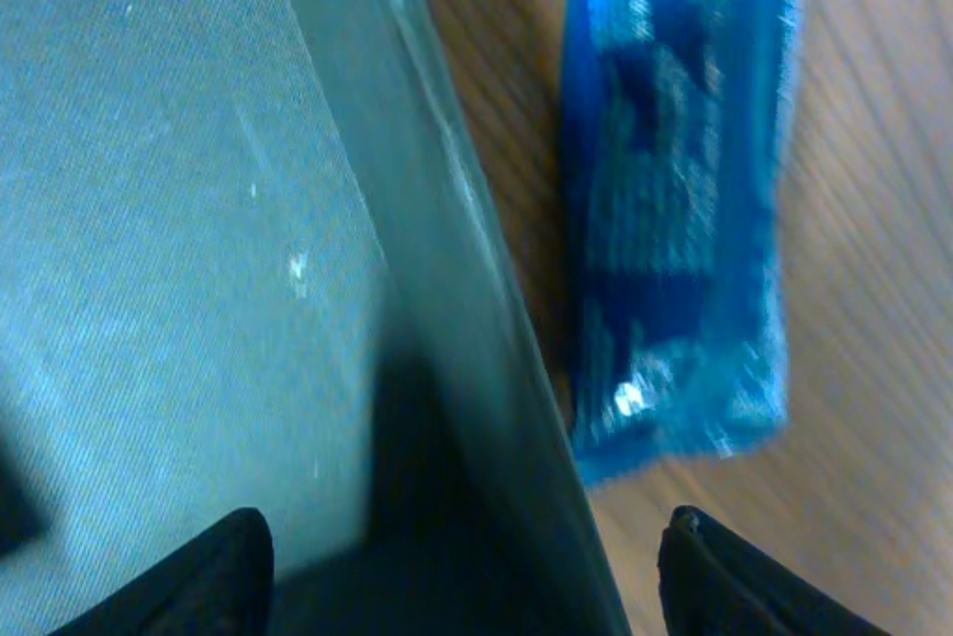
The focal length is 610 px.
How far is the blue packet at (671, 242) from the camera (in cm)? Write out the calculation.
Actual size: about 4.3 cm
Edges: (567, 240), (776, 245)
Size in the image = sqrt((776 - 567)^2 + (245 - 240)^2) = 209 px
Depth = focal length * actual size / size in the image = 610 * 4.3 / 209 = 12.6 cm
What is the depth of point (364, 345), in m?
0.14
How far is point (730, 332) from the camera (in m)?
0.12
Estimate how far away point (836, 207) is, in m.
0.17
